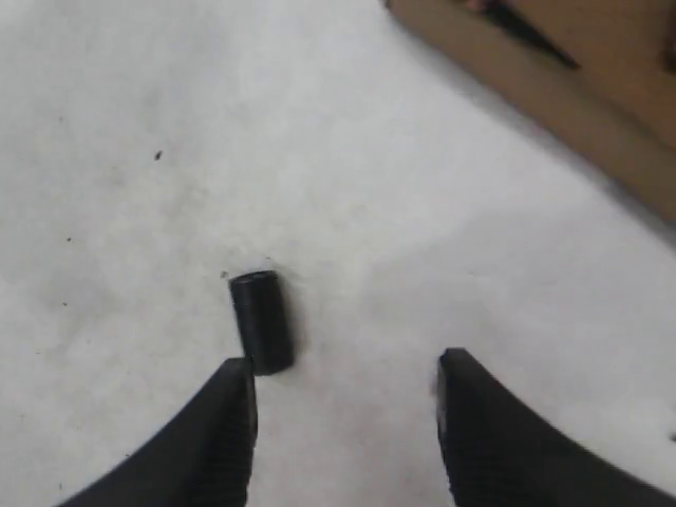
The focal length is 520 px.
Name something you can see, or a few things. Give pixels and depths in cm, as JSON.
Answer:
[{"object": "black sleeve", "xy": [261, 320], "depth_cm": 18.2}, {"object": "white worktop", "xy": [128, 127], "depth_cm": 19.9}]

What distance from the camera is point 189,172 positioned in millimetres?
197

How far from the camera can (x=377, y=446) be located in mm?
194

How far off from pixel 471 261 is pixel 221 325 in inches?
3.81

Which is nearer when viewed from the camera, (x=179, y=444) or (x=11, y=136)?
(x=179, y=444)

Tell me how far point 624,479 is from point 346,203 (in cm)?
13.7

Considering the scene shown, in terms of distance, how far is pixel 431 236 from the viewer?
7.47 inches

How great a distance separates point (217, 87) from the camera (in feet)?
0.643

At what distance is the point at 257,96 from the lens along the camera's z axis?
0.638 feet

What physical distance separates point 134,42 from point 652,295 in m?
0.210

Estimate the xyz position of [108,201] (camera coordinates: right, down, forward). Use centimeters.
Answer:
(-9.0, -1.3, 20.1)

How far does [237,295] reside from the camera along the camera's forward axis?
0.603 feet

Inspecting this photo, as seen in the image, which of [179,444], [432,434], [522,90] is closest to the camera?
[179,444]

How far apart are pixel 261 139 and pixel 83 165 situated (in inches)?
2.75

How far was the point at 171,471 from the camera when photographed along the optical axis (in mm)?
69

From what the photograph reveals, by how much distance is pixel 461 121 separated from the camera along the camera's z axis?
18.8 cm

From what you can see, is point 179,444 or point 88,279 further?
point 88,279

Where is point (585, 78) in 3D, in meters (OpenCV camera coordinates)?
(0.065, -0.042, 0.141)
